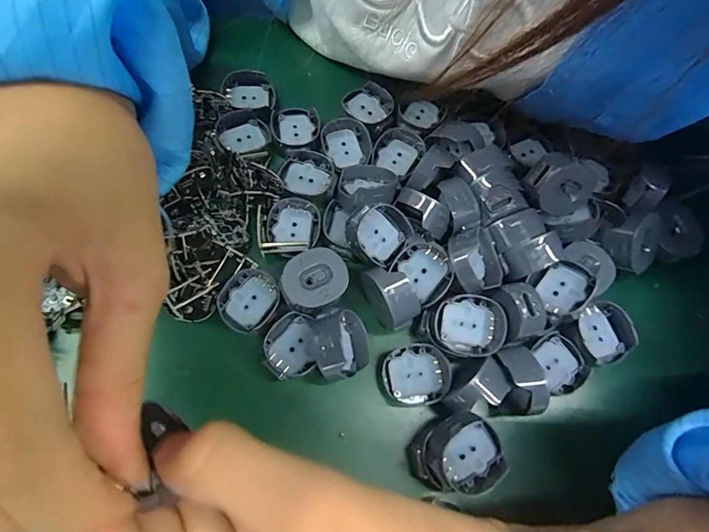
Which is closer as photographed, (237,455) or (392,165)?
(237,455)

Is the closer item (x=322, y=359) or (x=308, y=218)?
(x=322, y=359)

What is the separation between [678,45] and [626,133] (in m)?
0.05

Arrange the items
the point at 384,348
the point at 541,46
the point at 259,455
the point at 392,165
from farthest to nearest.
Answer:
the point at 392,165 → the point at 384,348 → the point at 541,46 → the point at 259,455

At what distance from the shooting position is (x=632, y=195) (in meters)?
0.22

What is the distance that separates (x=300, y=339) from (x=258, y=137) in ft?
0.35

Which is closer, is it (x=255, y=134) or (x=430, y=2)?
(x=430, y=2)

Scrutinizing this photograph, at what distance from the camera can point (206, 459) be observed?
92 mm

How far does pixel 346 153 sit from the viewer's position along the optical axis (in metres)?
0.22

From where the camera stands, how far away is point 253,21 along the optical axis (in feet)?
0.80

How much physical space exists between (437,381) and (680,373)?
0.11 m

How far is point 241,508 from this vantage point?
8.6cm

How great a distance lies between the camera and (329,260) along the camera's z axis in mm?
182

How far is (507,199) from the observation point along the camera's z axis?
19.4 cm

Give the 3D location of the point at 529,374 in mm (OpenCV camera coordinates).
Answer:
(68, 43, 173)

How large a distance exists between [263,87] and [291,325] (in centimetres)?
12.9

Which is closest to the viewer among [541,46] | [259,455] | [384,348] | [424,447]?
[259,455]

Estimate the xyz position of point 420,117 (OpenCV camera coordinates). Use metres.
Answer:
(0.034, -0.079, 0.230)

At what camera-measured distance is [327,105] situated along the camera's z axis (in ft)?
0.77

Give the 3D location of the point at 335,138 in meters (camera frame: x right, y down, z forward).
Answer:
(-0.010, -0.066, 0.218)

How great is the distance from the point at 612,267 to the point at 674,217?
44 millimetres

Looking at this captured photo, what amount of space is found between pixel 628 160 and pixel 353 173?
0.14 meters

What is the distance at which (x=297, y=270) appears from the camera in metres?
0.18
